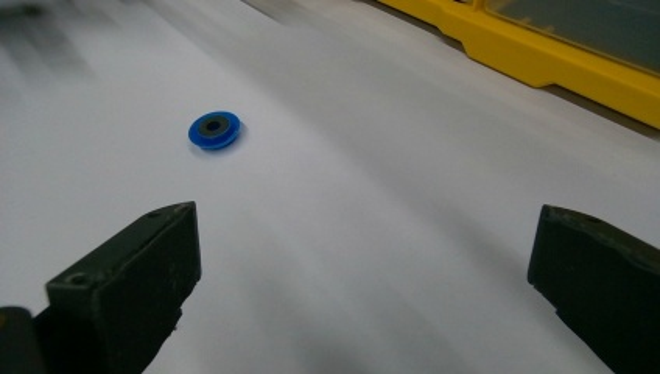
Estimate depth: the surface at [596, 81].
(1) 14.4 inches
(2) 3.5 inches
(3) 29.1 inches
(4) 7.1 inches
(4)
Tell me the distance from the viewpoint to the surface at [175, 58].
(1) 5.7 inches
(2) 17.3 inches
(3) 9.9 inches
(3)
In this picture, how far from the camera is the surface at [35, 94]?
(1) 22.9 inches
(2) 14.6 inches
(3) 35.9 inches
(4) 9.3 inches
(4)
